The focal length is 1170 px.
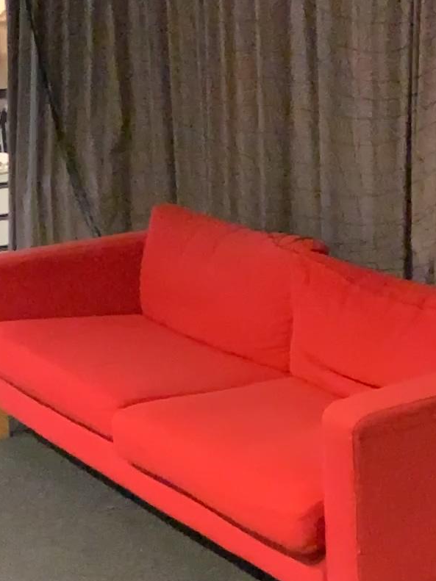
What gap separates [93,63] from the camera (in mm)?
5053

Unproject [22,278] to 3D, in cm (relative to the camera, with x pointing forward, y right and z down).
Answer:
(411, -67, -4)

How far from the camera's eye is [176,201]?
483cm

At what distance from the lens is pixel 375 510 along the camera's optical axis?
2521 millimetres

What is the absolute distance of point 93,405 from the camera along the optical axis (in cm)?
335

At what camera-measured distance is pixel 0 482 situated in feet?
12.4

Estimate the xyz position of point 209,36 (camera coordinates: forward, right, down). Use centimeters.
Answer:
(453, -3, -95)

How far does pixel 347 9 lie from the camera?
3847 mm

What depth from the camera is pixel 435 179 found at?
139 inches

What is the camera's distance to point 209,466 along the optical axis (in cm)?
287

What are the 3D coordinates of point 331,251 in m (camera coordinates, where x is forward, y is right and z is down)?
(4.14, 0.40, -0.14)

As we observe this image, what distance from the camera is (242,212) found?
451 cm
